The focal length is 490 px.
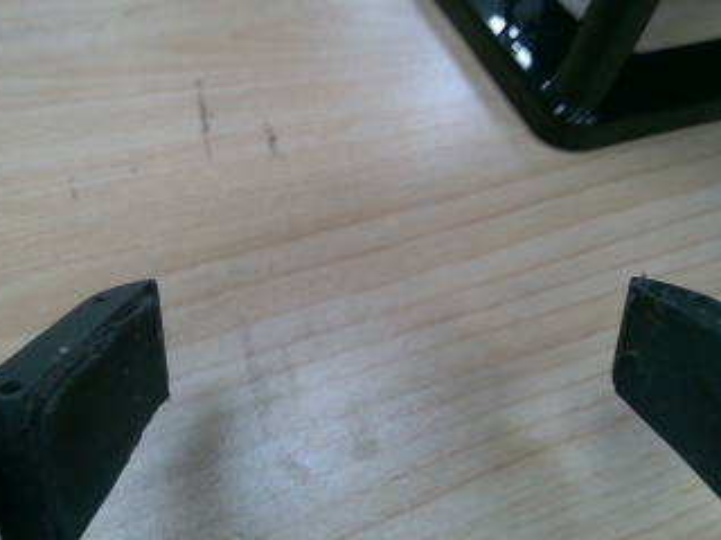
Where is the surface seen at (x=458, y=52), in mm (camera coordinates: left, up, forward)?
(-38, 85, 193)

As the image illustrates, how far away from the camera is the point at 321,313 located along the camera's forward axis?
0.129 m

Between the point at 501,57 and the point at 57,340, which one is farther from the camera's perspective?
the point at 501,57

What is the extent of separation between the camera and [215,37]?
0.634 feet

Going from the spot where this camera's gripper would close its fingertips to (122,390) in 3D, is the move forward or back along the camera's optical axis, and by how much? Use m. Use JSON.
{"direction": "back", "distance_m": 0.042}

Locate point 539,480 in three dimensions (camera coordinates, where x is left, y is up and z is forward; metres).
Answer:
(-0.039, -0.046, 0.109)

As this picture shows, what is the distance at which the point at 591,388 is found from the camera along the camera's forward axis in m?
0.121

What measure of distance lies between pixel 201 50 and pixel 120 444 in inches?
6.46

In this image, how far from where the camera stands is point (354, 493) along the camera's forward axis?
105 millimetres

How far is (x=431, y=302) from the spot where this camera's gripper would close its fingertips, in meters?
0.024

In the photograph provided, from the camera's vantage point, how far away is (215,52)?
0.616 ft

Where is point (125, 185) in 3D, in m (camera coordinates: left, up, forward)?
(0.074, 0.027, 0.149)

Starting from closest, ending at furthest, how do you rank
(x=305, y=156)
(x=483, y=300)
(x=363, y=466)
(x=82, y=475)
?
(x=82, y=475) < (x=363, y=466) < (x=483, y=300) < (x=305, y=156)

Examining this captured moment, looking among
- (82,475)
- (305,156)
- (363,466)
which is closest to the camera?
(82,475)

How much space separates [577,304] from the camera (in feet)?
0.440

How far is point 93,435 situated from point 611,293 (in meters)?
0.128

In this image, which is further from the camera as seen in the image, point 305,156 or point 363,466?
point 305,156

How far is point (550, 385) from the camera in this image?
0.121 m

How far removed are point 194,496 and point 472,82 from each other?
0.163m

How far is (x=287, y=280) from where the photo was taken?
134 millimetres

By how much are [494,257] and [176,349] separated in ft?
0.295

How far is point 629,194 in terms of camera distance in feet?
0.515

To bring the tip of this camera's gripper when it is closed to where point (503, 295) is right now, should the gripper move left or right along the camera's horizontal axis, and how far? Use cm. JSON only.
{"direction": "right", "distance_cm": 3.5}

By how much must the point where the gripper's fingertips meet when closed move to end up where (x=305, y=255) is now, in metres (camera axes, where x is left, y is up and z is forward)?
(0.020, 0.012, 0.025)

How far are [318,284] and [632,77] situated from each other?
0.420ft

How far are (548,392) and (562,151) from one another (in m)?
0.085
